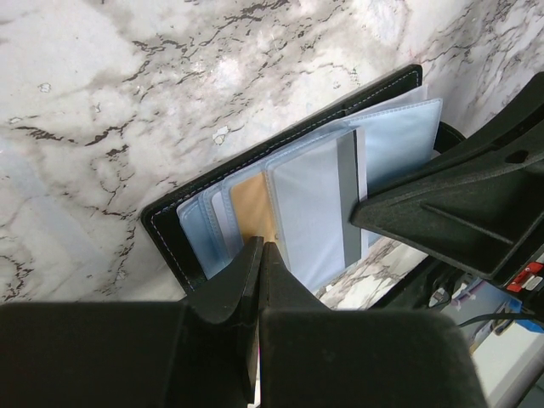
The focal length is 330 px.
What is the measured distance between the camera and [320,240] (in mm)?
178

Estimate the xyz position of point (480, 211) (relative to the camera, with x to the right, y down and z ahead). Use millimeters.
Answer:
(107, 2, 171)

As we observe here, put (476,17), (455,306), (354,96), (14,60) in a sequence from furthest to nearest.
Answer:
(455,306) > (476,17) > (354,96) > (14,60)

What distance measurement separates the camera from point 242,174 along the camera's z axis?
0.13m

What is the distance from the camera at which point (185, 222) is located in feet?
0.42

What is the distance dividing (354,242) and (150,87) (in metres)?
0.14

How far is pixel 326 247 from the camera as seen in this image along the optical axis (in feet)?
0.60

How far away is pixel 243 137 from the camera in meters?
0.13

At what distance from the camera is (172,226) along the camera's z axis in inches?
5.07

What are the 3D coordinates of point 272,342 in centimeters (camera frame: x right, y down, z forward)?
(0.0, 1.2, 3.1)

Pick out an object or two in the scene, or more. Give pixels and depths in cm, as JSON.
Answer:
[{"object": "holder", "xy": [308, 187], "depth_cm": 15.5}, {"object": "tan-gold credit card", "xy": [252, 208], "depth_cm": 14.2}]

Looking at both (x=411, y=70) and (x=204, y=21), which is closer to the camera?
(x=204, y=21)

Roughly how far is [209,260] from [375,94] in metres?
0.11

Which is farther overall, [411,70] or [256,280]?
[411,70]

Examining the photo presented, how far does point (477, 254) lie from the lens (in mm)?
179

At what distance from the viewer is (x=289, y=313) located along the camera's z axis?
33mm

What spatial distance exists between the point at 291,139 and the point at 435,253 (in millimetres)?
102

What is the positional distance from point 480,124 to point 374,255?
0.13m
